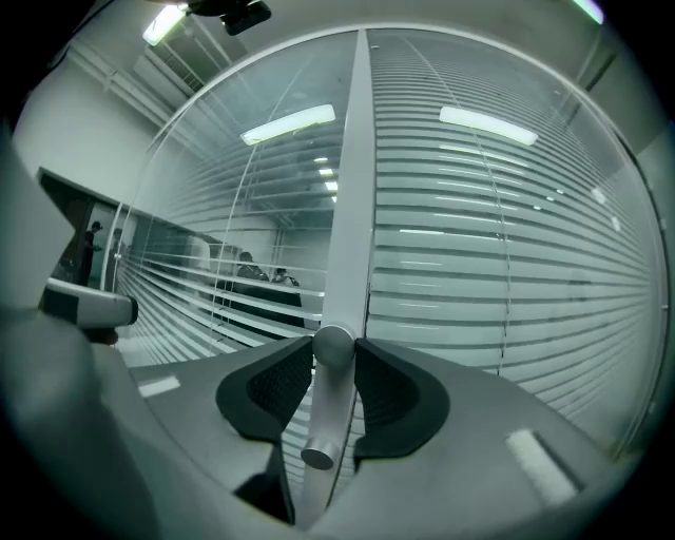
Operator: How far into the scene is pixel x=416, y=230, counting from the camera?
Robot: Roughly 134 mm.
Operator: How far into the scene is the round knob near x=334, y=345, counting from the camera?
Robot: Roughly 110 mm.
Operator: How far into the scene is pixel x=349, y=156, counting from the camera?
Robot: Roughly 139 mm.
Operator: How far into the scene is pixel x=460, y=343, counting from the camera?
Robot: Roughly 109 mm.
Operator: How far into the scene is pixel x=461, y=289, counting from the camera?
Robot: Roughly 116 mm.
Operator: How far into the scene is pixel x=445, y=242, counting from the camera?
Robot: Roughly 135 mm.
